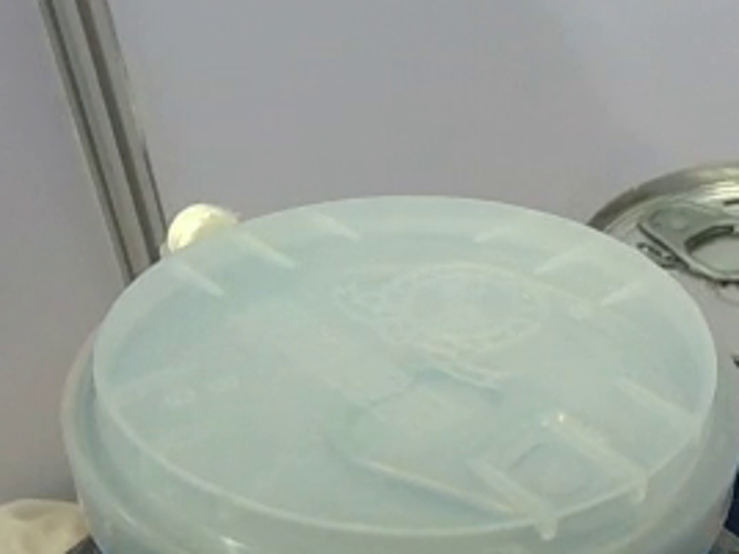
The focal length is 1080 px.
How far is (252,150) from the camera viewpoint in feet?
2.236

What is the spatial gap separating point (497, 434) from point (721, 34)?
0.361 meters

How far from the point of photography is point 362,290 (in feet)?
0.368

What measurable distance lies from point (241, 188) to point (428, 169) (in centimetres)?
18.1

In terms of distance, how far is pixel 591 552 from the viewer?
8.5 cm

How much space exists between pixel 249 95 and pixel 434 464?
58.4cm

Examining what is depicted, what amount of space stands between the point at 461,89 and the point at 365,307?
0.429 metres

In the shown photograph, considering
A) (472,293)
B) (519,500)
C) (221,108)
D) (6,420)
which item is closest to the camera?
(519,500)

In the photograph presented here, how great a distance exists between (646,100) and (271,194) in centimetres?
29.3

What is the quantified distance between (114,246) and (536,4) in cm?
44.2

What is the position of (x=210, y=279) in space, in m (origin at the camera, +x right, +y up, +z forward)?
(-0.016, -0.001, 0.115)

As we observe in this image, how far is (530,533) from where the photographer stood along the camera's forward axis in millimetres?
84

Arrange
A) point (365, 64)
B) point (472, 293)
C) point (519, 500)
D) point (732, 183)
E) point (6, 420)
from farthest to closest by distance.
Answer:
point (6, 420) → point (365, 64) → point (732, 183) → point (472, 293) → point (519, 500)

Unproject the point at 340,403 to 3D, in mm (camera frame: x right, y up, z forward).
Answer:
(-3, -12, 97)

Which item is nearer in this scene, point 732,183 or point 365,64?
point 732,183

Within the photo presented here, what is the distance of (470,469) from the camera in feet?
0.293

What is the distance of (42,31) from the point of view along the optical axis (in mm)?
734

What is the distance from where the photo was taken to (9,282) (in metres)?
0.764

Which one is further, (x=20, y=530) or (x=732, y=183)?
(x=20, y=530)

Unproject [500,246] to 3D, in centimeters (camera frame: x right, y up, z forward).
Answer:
(1.4, 0.3, 11.9)

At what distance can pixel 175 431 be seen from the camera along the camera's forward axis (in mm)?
94

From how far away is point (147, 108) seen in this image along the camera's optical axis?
2.462ft

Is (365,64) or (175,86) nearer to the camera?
(365,64)
